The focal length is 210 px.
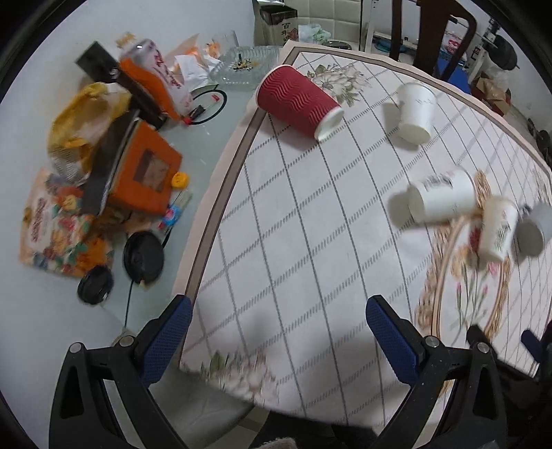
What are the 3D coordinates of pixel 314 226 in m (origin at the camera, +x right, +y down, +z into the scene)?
(0.047, -0.010, 0.271)

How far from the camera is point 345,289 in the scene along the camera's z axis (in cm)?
25.1

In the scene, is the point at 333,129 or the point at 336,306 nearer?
the point at 336,306

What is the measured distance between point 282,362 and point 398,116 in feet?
1.388

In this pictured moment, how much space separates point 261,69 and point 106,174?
349mm

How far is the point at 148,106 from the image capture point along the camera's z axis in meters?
0.295

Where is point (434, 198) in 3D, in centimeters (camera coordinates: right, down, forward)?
(18.6, -4.2, 20.0)

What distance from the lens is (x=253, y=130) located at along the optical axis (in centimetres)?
31.3

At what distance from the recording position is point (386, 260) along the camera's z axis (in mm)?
248

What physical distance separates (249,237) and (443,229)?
0.282m

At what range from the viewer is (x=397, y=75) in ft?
0.970

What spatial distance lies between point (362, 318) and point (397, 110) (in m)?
0.345

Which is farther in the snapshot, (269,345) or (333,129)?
(333,129)

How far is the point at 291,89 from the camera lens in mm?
235

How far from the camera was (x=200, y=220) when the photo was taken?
29.9cm

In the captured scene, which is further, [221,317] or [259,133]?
[259,133]

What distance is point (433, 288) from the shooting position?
229mm

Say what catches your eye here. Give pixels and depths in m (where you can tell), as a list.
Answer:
- black round lid (143,255): 0.302 m
- orange box (145,172): 0.253 m
- floral packet (51,235)
- glass dish (247,64)
